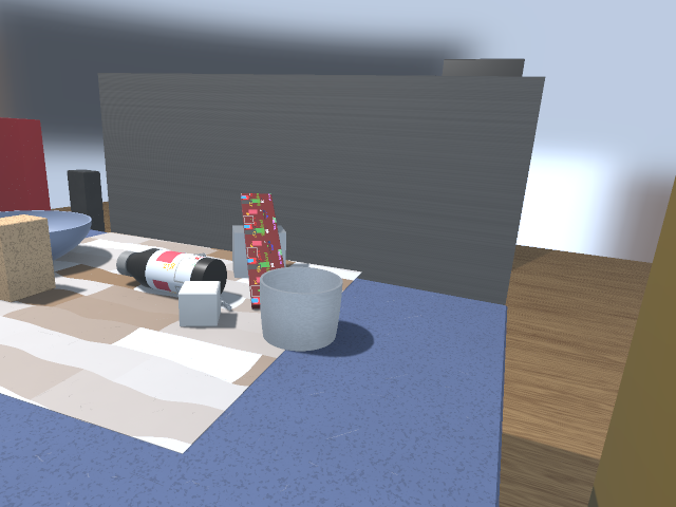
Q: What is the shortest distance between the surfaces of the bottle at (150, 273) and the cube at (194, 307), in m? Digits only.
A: 0.015
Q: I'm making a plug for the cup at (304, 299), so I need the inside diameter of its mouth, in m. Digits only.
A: 0.073
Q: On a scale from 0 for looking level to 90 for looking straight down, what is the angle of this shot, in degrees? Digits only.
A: 15
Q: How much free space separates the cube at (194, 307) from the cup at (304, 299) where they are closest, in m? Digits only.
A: 0.043
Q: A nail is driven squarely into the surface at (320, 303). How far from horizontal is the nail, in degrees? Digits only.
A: 1
